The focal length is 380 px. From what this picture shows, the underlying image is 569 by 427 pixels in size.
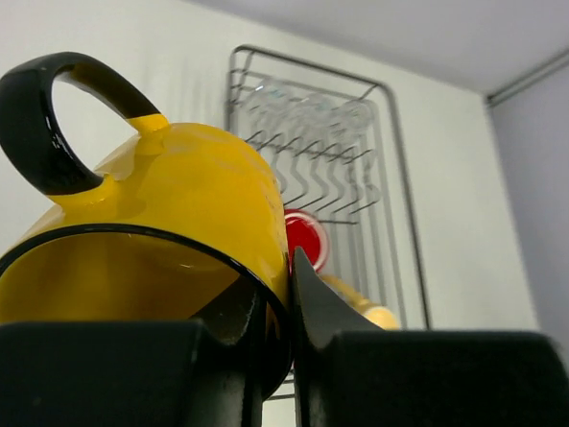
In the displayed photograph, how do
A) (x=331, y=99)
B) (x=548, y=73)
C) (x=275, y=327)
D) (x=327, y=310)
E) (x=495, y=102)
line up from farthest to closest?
(x=495, y=102) > (x=548, y=73) > (x=331, y=99) > (x=275, y=327) > (x=327, y=310)

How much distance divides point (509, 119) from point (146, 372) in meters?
1.03

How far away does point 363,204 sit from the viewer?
61.7cm

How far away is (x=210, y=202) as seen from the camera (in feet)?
0.35

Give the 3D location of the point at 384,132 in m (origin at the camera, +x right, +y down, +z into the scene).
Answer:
(0.182, -0.147, 0.685)

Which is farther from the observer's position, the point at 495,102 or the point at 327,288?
the point at 495,102

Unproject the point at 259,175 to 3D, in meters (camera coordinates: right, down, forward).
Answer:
(-0.010, -0.015, 0.143)

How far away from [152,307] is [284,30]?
620 mm

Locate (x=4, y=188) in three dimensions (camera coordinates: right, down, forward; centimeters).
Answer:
(-30.6, -2.7, 40.4)

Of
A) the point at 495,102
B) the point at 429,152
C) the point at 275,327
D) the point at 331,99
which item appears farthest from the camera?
the point at 495,102

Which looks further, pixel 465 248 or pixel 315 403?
pixel 465 248

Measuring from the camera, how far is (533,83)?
82.5 cm

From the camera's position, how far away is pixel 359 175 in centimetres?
63.1

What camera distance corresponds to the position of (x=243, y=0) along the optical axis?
1.959ft

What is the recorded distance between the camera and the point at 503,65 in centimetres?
79.6

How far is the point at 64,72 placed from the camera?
0.10m

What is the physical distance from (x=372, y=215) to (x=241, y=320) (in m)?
0.56

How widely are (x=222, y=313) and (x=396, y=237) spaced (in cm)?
57.9

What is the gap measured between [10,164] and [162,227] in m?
0.43

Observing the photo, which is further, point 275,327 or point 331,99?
point 331,99

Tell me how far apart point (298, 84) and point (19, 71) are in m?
0.58

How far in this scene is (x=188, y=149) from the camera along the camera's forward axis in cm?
13.0

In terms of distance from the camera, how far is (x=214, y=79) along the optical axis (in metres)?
0.56
